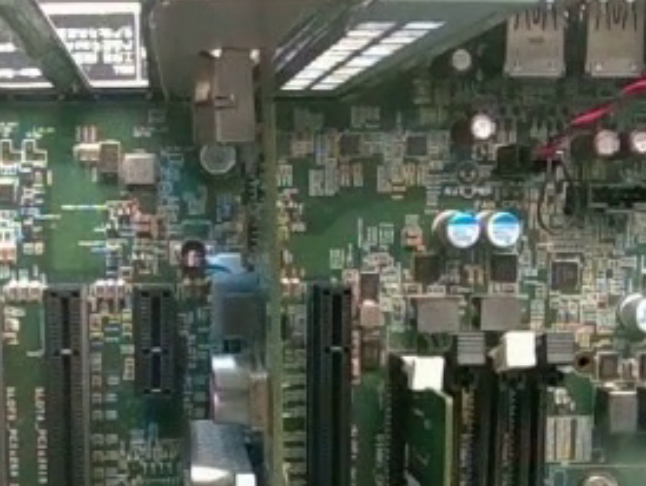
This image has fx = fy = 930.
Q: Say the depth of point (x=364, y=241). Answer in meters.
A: 0.223 metres
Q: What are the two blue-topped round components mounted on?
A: A green circuit board
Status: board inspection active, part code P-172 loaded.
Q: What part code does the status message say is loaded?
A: P-172
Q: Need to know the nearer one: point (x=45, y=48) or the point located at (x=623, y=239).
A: point (x=45, y=48)
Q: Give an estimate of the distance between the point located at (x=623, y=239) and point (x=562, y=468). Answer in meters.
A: 0.057 metres
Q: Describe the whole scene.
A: The photo shows a close view of computer circuitry, with green board surfaces crowded with small chips, capacitors and long black slots. Metal connectors sit near the top, and a red wire comes in from the upper right. A vertical edge divides the view into left and right parts.
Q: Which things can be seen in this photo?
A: Green circuit board with black slots, round capacitors, small chips, metal connectors, and a red wire.
